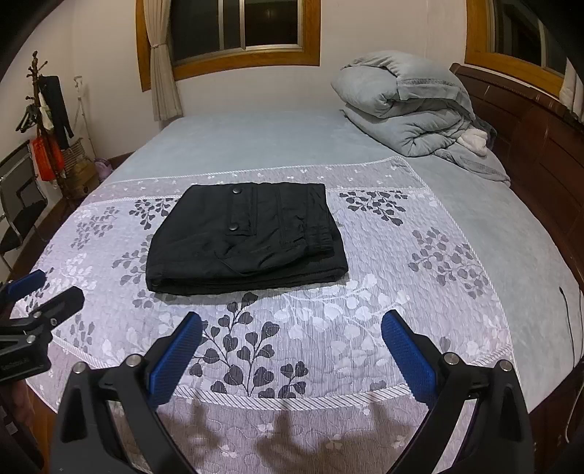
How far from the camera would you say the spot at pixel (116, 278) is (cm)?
Approximately 35.4 centimeters.
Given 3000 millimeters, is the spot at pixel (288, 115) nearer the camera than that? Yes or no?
Yes.
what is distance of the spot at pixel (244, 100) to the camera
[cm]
Approximately 165.4 centimeters.
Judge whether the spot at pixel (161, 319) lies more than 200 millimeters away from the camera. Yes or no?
Yes.
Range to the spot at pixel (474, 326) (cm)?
Approximately 27.0 centimeters.
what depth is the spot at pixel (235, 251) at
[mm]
Approximately 321 millimeters.
